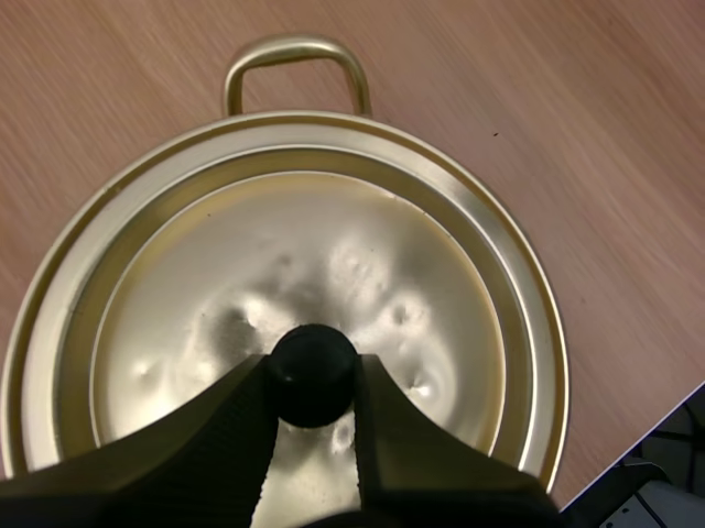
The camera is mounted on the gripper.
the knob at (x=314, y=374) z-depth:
4.6 inches
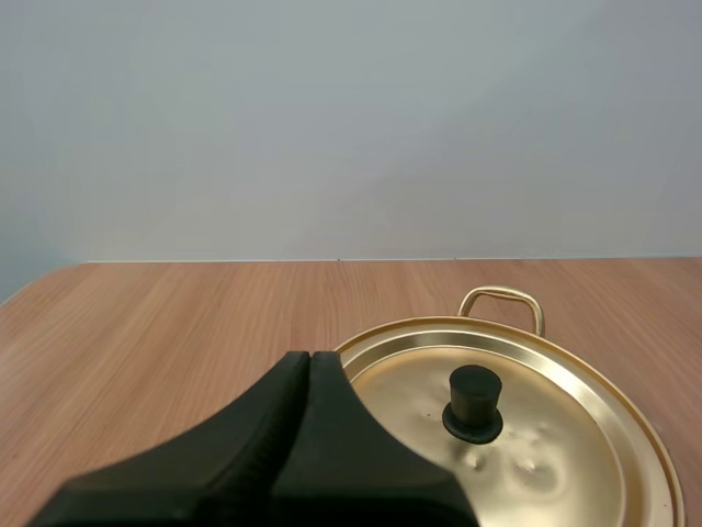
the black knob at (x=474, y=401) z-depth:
7.1 inches
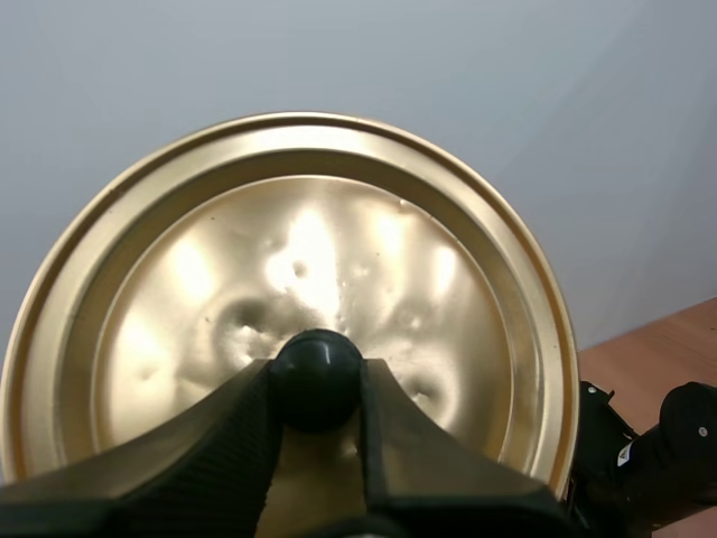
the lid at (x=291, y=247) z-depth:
6.1 inches
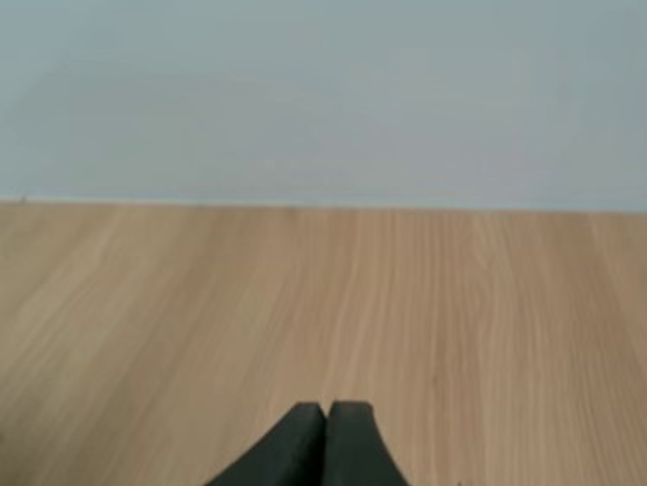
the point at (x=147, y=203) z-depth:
20.5 inches
